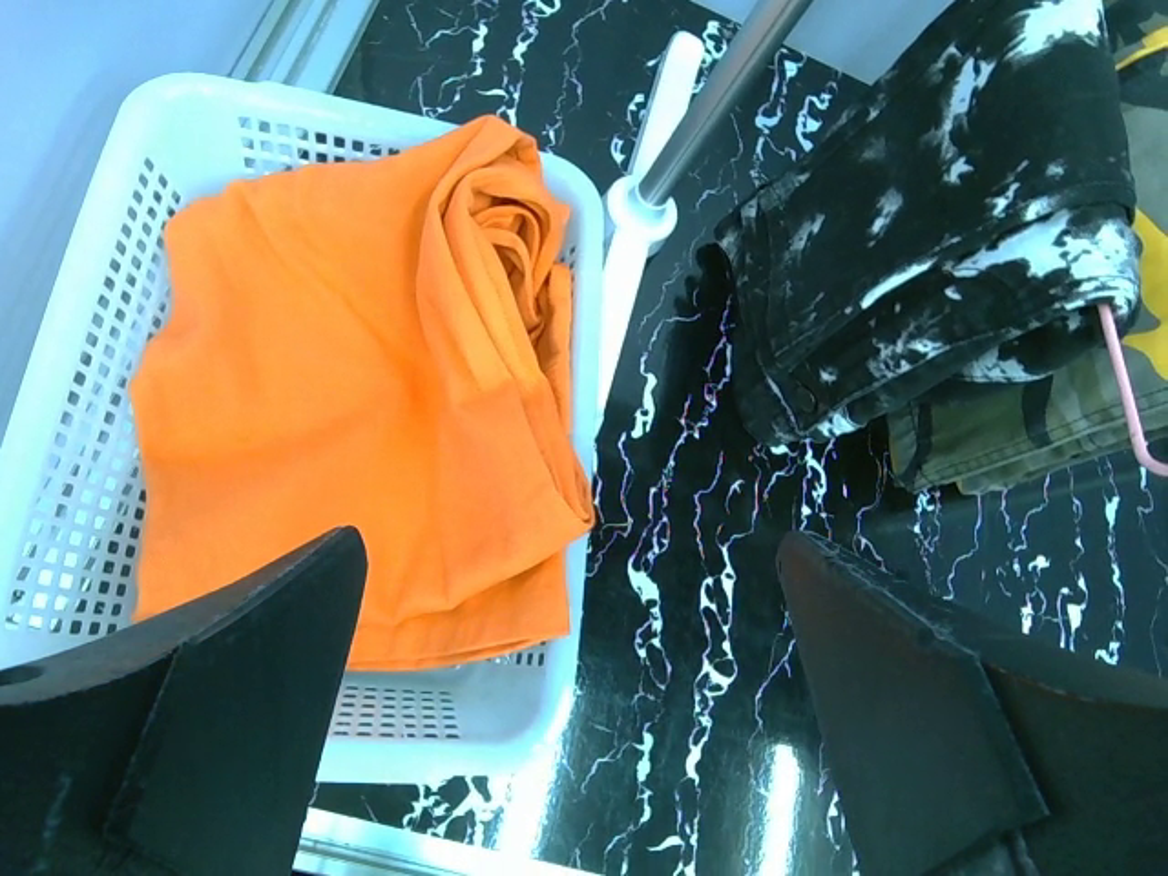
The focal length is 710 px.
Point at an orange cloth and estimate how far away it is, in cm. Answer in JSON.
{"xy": [354, 364], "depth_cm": 42.2}
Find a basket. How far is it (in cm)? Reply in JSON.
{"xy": [188, 135], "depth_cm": 40.0}
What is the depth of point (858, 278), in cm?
39.5
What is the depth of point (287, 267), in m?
0.41
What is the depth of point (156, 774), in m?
0.07
